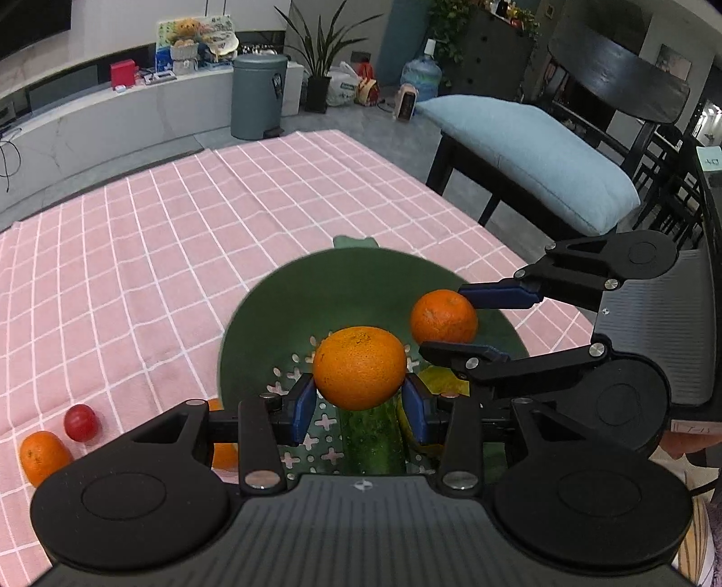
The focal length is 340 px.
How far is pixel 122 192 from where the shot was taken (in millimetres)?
365

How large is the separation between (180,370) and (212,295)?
8.2 centimetres

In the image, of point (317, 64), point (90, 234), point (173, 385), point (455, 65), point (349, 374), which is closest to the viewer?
point (349, 374)

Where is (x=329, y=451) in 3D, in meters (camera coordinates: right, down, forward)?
(-0.024, 0.108, 0.223)

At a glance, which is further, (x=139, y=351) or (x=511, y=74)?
(x=511, y=74)

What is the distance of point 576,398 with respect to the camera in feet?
0.348

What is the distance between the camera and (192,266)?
0.309 m

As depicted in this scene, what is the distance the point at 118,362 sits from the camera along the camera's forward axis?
224 millimetres

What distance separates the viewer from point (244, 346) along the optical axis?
19.7cm

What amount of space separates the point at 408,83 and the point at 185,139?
1.486 metres

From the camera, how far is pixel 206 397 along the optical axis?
0.227m

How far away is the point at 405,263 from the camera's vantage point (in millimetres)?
254

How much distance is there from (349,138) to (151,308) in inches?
18.65

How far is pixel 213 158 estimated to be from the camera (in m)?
0.452

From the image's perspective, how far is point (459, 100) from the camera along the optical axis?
595 millimetres

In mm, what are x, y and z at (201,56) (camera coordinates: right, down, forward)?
(-808, -1219, 1202)

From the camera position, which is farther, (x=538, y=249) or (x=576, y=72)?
(x=538, y=249)

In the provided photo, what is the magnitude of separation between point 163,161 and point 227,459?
1.452 m

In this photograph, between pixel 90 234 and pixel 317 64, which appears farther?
pixel 317 64

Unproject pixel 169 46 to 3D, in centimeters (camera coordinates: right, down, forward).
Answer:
(-93.4, -122.7, 106.5)

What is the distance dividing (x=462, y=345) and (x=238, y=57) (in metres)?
1.566

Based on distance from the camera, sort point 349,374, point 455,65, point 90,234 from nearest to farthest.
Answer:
point 349,374 < point 90,234 < point 455,65

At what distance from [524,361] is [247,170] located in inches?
17.49
